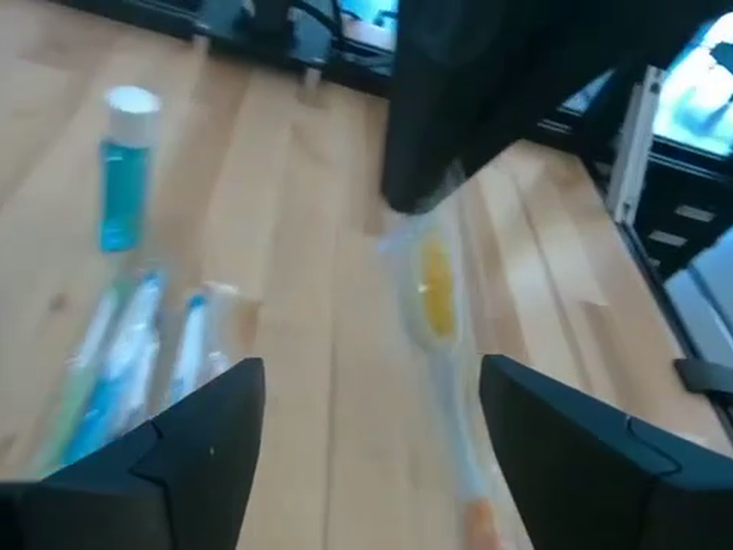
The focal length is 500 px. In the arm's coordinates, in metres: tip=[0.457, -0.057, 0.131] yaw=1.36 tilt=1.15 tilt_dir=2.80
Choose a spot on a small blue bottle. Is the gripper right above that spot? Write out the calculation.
Small blue bottle: at (135, 104)
Going straight down, the gripper lands: below the picture
Error right in the picture ≈ -0.096 m
Error up in the picture ≈ 0.156 m
Picture right, in the arm's axes = (cos(yaw), sin(yaw)) = (cos(1.36), sin(1.36)) = (0.209, 0.978)
Picture up, in the arm's axes = (-sin(yaw), cos(yaw)) = (-0.978, 0.209)
Move = error right * picture right + error up * picture up = -0.096 * (0.209, 0.978) + 0.156 * (-0.978, 0.209) = (-0.173, -0.061) m
Goal = tip + move = (0.457, -0.057) + (-0.173, -0.061) = (0.284, -0.118) m
Distance to move = sqrt((-0.173)^2 + (-0.061)^2) = 0.183 m
Lined up (within 0.02 m)? 0.183 >= 0.02, so no
